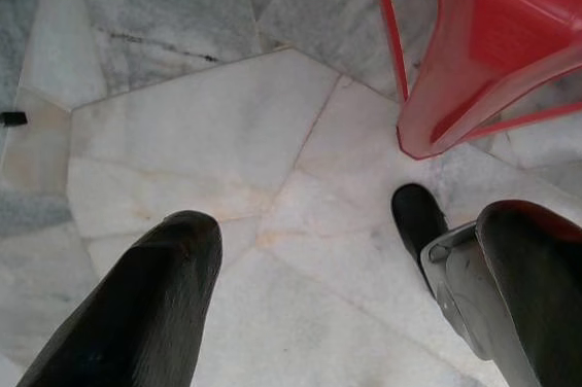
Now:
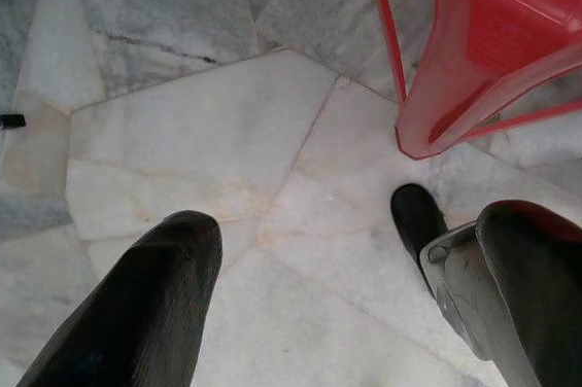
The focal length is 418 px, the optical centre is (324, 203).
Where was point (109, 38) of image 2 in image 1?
[111, 36]
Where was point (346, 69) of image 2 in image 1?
[348, 69]
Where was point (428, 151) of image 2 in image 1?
[429, 151]
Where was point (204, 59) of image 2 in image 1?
[206, 57]
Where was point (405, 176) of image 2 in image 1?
[406, 176]
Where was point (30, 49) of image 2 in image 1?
[32, 47]
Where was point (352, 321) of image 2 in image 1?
[352, 321]
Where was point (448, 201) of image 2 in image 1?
[449, 201]
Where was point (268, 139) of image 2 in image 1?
[269, 138]
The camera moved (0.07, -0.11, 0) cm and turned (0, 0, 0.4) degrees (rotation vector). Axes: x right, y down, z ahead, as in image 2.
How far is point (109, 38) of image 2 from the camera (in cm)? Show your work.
In image 1: (111, 36)
Lens distortion: small
Without the rotation = (111, 36) rotated by (0, 0, -0.4) degrees = (110, 37)
Parallax in x = 110 - 109 = 1 px, too small to triangulate
Depth ≈ 69.6 cm
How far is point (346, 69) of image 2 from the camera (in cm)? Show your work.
In image 1: (348, 69)
Lens distortion: small
Without the rotation = (348, 69) rotated by (0, 0, -0.4) degrees = (347, 69)
Parallax in x = 347 - 346 = 1 px, too small to triangulate
Depth ≈ 64.0 cm
